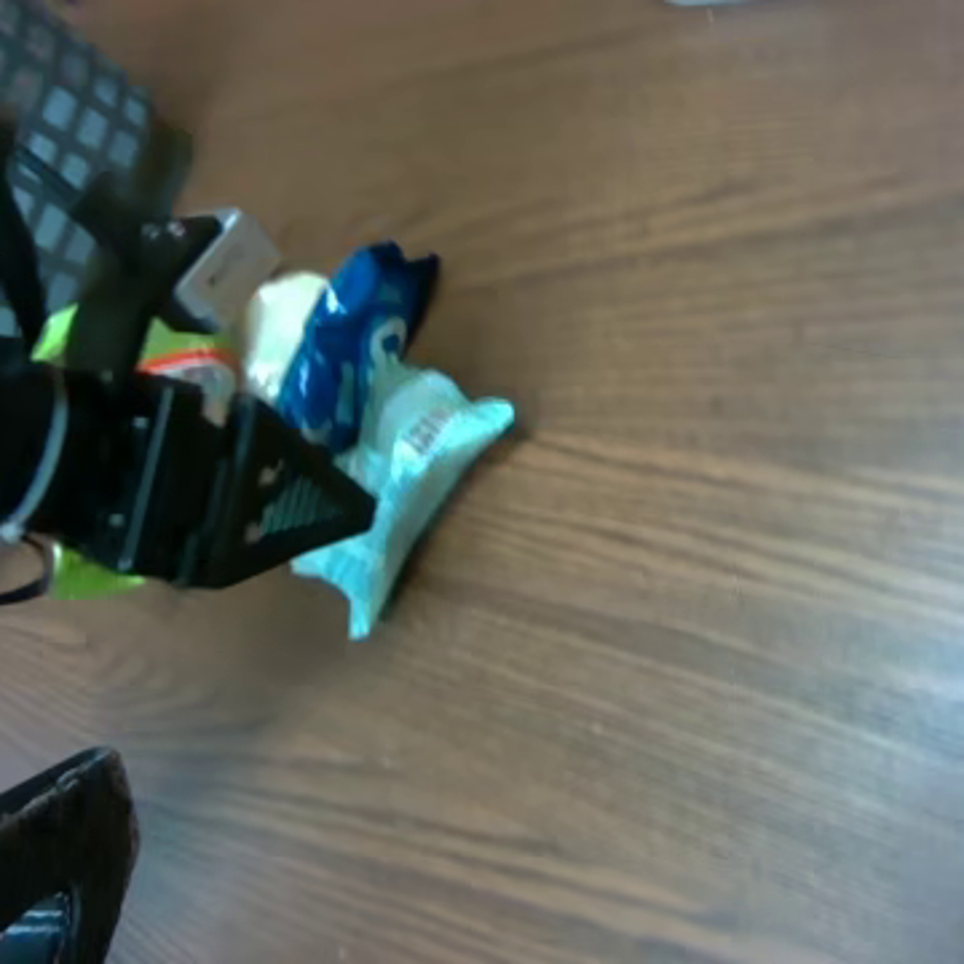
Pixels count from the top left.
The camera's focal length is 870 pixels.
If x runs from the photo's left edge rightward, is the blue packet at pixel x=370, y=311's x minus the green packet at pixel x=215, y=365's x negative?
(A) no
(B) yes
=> (A) no
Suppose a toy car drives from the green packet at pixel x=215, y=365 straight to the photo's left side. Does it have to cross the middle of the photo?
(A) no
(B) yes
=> (A) no
